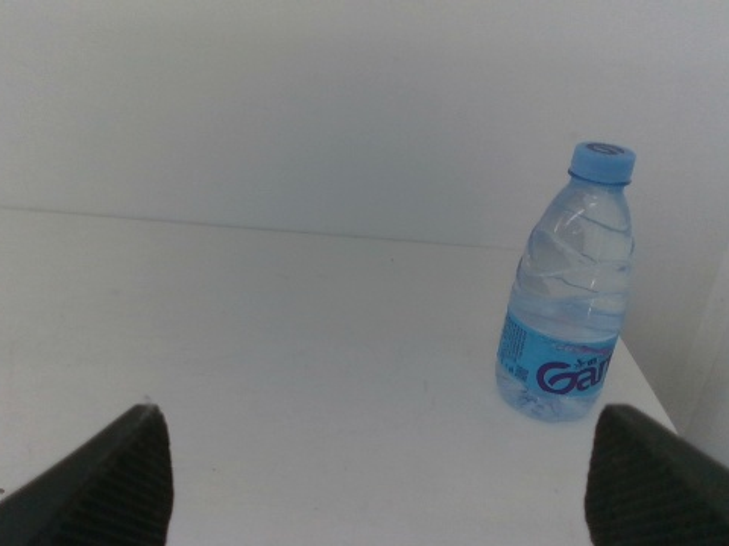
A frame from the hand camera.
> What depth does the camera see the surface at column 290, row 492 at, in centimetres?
34.8 cm
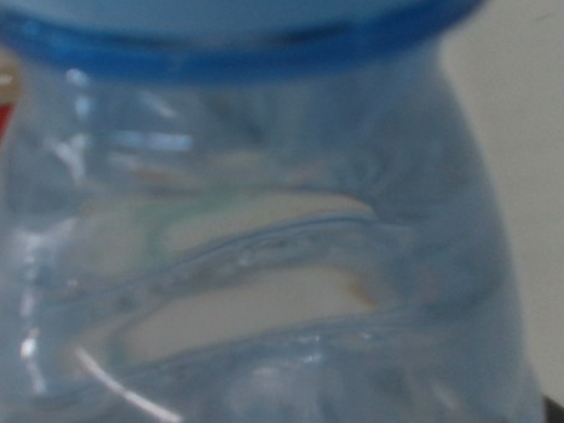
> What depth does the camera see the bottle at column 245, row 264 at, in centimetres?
25.4 cm
